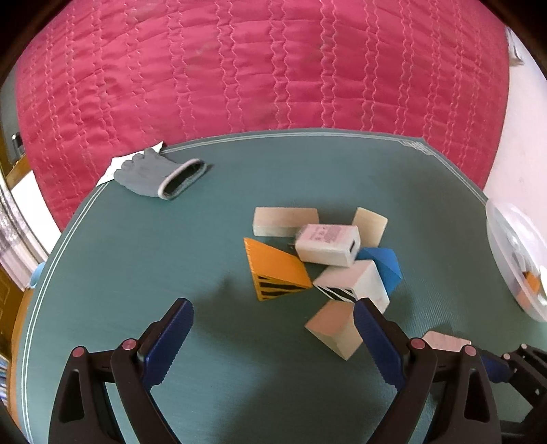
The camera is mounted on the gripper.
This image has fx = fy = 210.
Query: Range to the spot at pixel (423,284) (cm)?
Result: Estimated at 15.1 centimetres.
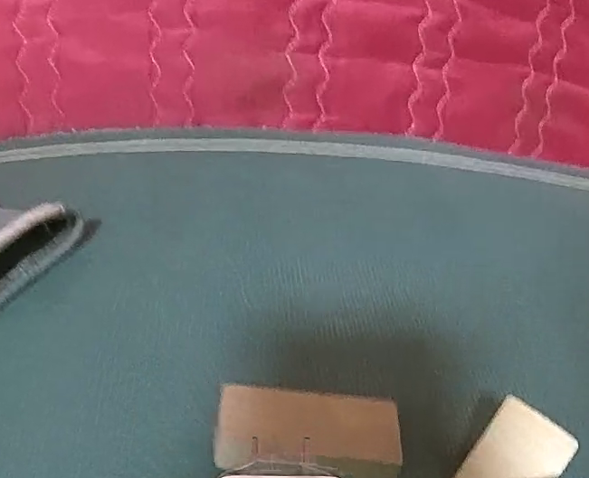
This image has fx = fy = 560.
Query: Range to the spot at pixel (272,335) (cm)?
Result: Estimated at 22.8 centimetres.
